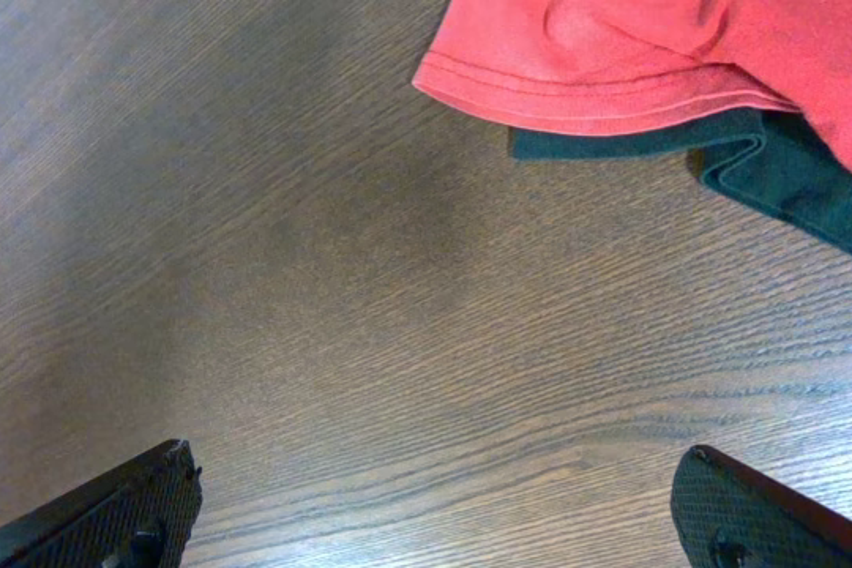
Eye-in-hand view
Which direction, left or right, aligns the end effector with the dark green garment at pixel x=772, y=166?
right

How far to the side of the end effector does the red cloth at pixel x=554, y=65 lie, in metres? Digits only. Count left as positive.
-0.049

The red cloth at pixel x=554, y=65 — depth, in metres? Digits only.
0.213

Please report the distance between the lens and the dark green garment. [metres] Digits only.
0.187

